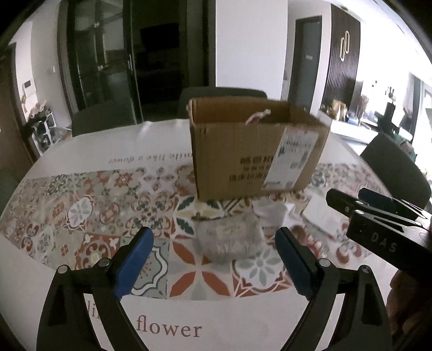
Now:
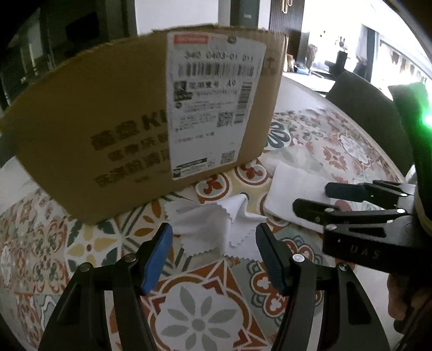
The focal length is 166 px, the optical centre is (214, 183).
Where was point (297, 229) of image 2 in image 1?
[317, 229]
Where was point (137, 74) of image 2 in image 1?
[270, 140]
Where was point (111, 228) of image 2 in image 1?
[217, 205]
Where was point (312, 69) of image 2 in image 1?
[362, 120]
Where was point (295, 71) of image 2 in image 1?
[346, 120]
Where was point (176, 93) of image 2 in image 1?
[280, 150]
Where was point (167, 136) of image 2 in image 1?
[269, 167]
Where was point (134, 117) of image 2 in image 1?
[261, 155]
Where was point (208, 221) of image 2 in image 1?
[276, 211]
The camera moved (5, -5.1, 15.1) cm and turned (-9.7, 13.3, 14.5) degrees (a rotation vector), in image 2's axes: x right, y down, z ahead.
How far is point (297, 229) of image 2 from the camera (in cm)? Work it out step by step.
In image 1: (317, 229)
Lens distortion: too large to triangulate
Depth ≈ 15.2 cm
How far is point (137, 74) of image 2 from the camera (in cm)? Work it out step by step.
In image 1: (270, 140)
Lens distortion: too large to triangulate
Depth ≈ 7.2 cm
